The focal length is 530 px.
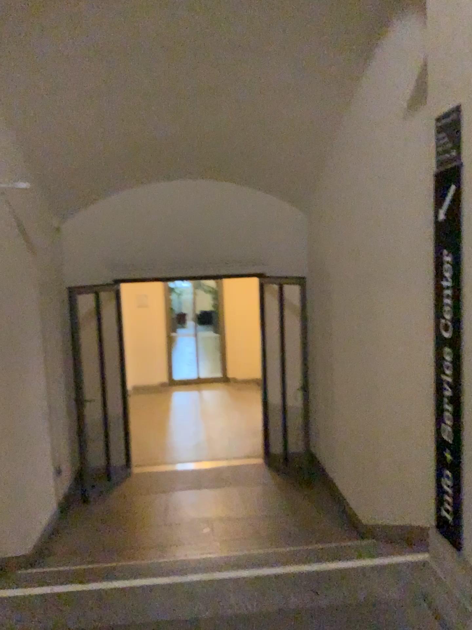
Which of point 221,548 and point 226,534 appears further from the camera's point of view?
point 226,534

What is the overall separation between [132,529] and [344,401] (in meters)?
2.25

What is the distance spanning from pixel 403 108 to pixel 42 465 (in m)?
3.95

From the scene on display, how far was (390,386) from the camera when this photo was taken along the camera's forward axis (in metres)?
3.68

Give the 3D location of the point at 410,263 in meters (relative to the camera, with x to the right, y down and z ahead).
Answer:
(1.07, -0.31, 3.26)

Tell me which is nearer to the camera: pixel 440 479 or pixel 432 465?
pixel 440 479

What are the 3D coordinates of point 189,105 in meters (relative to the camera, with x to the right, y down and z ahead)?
(-0.42, -1.83, 4.68)

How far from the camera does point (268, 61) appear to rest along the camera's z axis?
4.14 meters

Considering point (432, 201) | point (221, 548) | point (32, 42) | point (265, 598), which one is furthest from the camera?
point (221, 548)

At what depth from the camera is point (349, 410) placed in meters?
4.78

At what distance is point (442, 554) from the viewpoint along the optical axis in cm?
221

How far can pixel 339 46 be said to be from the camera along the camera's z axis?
386cm

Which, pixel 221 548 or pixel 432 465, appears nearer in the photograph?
pixel 432 465

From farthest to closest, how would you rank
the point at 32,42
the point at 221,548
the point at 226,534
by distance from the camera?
1. the point at 226,534
2. the point at 221,548
3. the point at 32,42

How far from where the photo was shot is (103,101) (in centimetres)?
445

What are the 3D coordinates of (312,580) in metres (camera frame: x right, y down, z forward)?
(0.37, 1.30, 2.57)

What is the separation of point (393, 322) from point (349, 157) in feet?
5.06

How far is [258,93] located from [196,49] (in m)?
0.64

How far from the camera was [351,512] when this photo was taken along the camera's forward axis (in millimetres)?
4699

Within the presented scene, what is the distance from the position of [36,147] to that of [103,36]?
3.77 ft

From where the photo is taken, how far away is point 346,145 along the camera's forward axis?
4.41 metres

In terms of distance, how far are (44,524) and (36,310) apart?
186 centimetres

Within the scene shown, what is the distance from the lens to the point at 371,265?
3975mm
